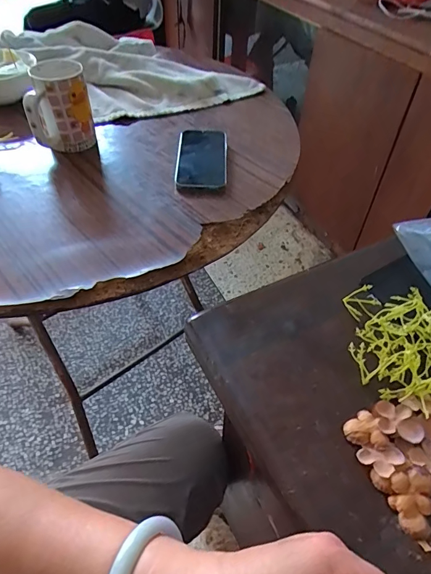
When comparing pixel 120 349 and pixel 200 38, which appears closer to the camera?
pixel 120 349

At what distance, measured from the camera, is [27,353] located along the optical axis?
126.6 centimetres

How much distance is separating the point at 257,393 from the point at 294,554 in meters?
0.144

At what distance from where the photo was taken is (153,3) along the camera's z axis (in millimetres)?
1897

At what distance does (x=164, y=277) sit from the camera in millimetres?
504

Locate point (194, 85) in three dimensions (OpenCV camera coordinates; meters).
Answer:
(-0.044, -0.413, 0.819)

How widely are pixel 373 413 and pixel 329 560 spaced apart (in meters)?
0.152

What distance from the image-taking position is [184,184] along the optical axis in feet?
1.989

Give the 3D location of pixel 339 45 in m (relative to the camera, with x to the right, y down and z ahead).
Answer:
(0.376, -0.734, 1.213)

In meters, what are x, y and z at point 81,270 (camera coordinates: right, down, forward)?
(-0.164, -0.021, 0.491)

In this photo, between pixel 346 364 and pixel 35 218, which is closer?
pixel 346 364

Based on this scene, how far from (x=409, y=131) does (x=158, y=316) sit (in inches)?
37.59

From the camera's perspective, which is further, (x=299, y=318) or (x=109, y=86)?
(x=109, y=86)

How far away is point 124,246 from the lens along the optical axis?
20.43 inches

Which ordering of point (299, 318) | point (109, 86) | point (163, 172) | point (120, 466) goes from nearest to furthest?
point (299, 318) < point (120, 466) < point (163, 172) < point (109, 86)

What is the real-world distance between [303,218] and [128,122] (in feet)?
3.729

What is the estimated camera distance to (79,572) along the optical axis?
22.2 centimetres

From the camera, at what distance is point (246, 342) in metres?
0.384

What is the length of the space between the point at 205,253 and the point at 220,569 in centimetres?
37.8

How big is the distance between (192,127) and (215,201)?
0.703 feet

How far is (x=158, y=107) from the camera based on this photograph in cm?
79.4

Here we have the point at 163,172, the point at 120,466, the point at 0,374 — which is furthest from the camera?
the point at 0,374

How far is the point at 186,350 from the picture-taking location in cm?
131.1
